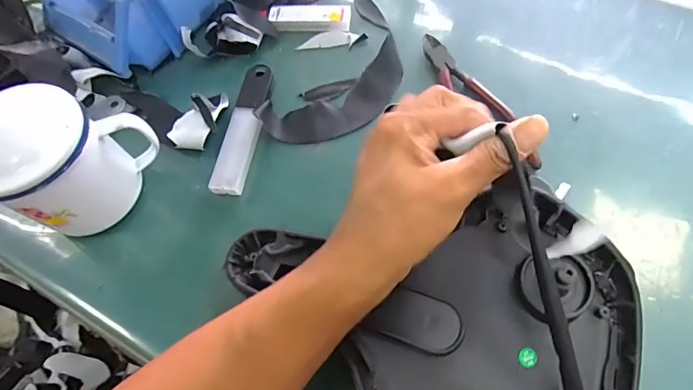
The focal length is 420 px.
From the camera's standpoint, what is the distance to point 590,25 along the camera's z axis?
1.281 ft

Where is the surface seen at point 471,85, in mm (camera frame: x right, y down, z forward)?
(111, -97, 366)

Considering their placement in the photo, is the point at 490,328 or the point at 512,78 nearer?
the point at 490,328

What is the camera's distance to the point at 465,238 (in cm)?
25.0

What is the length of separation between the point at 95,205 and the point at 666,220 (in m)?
0.42

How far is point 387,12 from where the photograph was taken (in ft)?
1.40

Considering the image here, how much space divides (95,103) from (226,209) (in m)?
0.17

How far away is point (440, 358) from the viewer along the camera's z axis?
23.5 cm

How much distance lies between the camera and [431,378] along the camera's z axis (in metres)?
0.23

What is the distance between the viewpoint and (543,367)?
8.95 inches

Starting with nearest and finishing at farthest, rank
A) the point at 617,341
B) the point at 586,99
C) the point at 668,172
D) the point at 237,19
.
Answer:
the point at 617,341 < the point at 668,172 < the point at 586,99 < the point at 237,19

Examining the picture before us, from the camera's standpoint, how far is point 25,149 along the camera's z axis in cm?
28.5

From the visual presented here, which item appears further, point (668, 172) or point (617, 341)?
point (668, 172)

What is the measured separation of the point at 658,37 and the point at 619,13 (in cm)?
4.4

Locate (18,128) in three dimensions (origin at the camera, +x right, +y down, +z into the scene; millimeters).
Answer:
(-200, -41, 278)

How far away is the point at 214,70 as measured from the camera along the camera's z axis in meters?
0.43

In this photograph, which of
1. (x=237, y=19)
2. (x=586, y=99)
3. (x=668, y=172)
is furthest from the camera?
(x=237, y=19)

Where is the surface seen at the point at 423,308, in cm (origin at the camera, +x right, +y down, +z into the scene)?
(4.6, 6.6, 24.5)

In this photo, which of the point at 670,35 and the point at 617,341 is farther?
the point at 670,35

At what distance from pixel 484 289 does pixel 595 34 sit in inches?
11.80

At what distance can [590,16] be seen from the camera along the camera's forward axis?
39.4 centimetres

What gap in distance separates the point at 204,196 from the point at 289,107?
0.11m

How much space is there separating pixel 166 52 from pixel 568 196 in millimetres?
397
